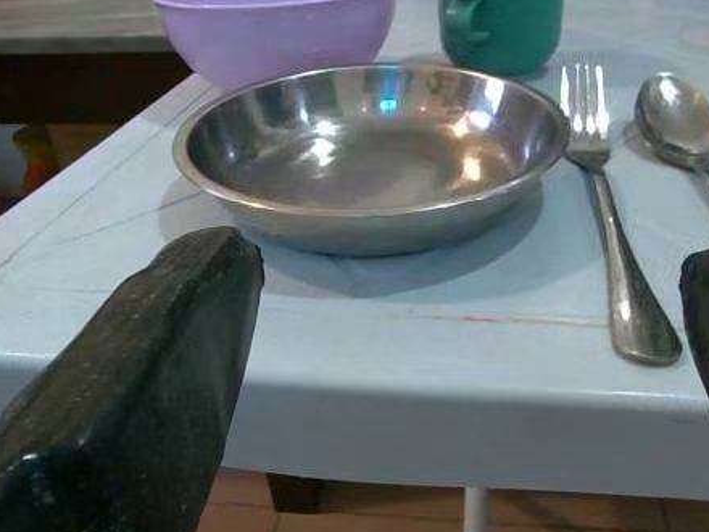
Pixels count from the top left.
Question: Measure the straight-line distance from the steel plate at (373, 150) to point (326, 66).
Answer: 2.7 inches

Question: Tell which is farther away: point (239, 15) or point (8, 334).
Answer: Point (239, 15)

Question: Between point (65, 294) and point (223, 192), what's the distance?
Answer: 2.6 inches

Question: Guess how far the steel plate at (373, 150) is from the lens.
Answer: 12.1 inches

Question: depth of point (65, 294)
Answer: 9.2 inches

